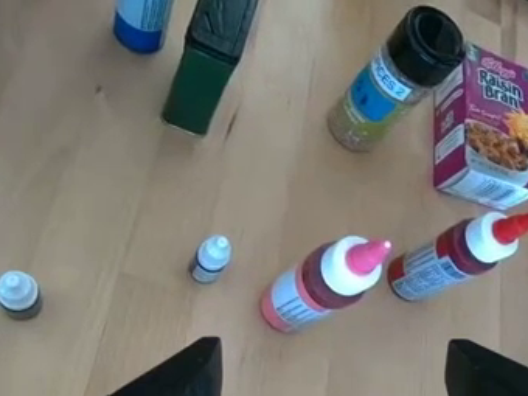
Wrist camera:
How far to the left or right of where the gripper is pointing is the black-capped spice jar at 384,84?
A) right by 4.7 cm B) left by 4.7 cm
A)
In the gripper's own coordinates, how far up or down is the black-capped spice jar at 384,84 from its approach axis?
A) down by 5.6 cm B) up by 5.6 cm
B)
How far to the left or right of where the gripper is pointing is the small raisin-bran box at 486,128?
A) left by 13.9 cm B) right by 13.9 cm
B)
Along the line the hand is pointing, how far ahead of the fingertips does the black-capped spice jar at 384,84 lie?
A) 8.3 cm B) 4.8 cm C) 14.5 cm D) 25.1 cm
D)
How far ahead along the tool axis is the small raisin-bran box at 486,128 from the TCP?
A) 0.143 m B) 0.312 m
B)
